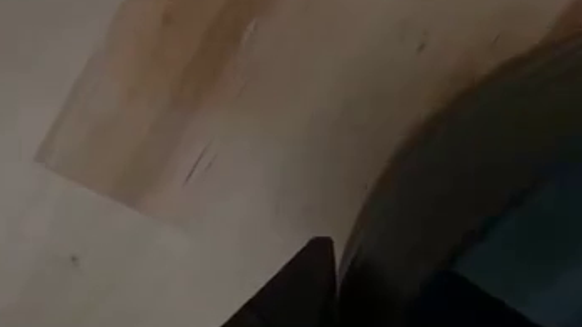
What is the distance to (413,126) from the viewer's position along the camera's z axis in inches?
5.89

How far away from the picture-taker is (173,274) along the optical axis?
159 mm

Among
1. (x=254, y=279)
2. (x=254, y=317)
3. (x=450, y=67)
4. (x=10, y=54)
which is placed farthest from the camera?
(x=254, y=279)

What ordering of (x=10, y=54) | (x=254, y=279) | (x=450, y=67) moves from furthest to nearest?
(x=254, y=279)
(x=450, y=67)
(x=10, y=54)

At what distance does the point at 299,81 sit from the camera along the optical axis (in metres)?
0.138

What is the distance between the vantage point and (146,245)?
153 mm

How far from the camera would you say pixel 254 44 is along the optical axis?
13.2 centimetres

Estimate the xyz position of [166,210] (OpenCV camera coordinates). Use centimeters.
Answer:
(-3.3, 1.3, 14.9)

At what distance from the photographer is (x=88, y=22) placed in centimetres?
12.3

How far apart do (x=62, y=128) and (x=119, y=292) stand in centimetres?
5.3

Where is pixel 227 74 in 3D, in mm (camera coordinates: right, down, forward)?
(-15, -22, 134)

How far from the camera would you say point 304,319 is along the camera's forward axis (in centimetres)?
7.0

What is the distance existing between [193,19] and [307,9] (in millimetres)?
27

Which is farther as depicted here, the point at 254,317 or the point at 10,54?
the point at 10,54

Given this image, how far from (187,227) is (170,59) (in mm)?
48

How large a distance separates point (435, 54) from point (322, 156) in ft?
0.132

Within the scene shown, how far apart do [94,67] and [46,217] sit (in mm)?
43

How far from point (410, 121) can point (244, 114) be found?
0.150 feet

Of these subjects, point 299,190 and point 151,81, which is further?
point 299,190

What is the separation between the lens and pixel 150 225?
0.493 feet

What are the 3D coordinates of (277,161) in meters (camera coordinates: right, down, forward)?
(-0.003, 0.000, 0.148)

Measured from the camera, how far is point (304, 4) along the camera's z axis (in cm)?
13.0
